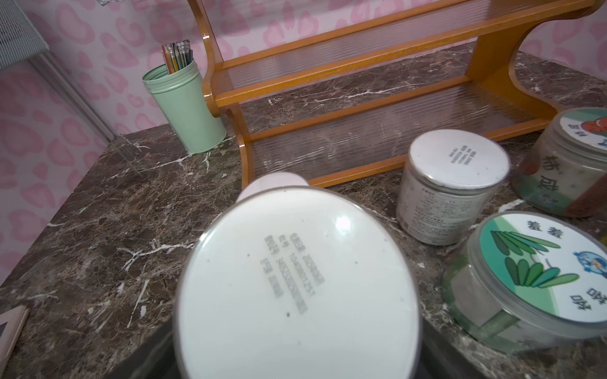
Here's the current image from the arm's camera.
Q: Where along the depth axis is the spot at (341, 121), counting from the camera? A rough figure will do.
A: approximately 45 cm
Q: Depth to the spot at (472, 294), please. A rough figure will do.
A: approximately 17 cm
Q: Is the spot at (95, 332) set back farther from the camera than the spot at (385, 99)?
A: no
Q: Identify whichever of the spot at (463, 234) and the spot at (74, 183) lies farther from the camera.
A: the spot at (74, 183)
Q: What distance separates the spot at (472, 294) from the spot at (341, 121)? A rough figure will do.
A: approximately 35 cm
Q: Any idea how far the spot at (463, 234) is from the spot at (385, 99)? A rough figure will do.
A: approximately 31 cm
